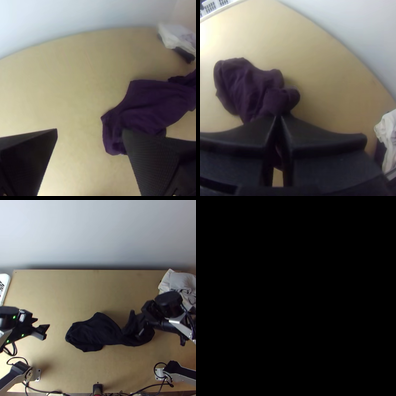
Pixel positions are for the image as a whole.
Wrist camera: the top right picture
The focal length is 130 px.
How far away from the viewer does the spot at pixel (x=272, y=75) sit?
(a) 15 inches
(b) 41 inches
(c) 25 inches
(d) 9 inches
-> a
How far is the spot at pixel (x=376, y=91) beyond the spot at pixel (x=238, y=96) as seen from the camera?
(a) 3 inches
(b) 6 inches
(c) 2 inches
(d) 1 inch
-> b
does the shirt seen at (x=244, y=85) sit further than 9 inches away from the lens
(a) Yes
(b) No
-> a
